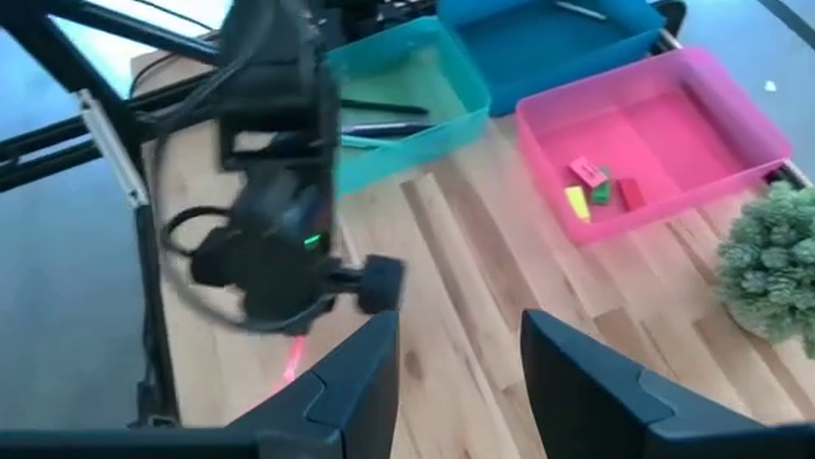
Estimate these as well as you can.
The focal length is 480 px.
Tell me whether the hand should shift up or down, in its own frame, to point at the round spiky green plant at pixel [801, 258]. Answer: Down
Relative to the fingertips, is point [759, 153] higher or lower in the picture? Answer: Higher
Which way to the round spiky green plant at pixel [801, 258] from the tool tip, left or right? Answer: Right
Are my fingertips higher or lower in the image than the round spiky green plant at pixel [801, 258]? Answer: Lower
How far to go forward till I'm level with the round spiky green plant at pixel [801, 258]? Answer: ~10.6 inches
